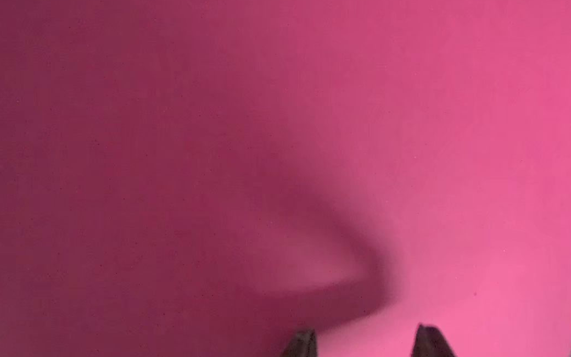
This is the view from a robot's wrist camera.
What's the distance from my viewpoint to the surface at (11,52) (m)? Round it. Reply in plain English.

In this image, the depth of the surface at (11,52) is roughly 0.07 m.

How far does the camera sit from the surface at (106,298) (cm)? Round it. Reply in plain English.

The surface at (106,298) has a depth from the camera of 8 cm.

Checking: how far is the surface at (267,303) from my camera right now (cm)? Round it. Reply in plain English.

The surface at (267,303) appears at a camera distance of 9 cm.

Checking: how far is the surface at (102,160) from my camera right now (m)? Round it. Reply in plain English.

The depth of the surface at (102,160) is 0.07 m.

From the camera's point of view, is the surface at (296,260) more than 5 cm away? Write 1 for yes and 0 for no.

1

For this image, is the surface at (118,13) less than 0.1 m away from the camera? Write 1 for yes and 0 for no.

1

